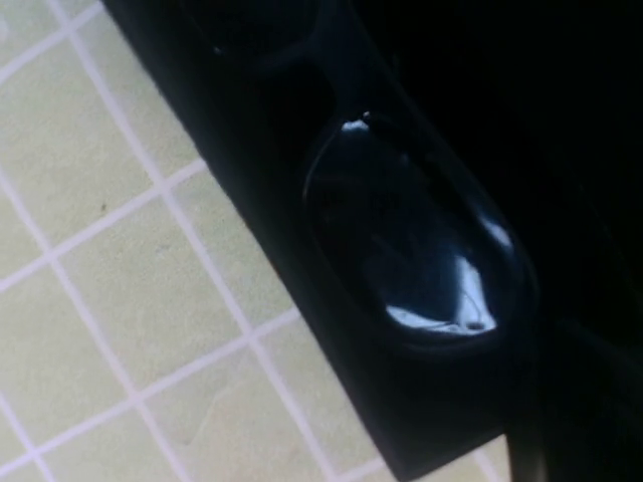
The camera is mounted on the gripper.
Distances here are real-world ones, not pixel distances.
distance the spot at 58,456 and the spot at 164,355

Roughly 48 mm

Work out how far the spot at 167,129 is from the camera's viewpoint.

Roughly 169 mm

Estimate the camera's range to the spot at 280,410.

Roughly 179 mm

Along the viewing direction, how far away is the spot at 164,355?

Roughly 180 mm

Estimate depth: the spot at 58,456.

Roughly 189 mm

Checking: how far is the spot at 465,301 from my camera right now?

Roughly 131 mm

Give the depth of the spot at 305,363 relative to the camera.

Roughly 175 mm

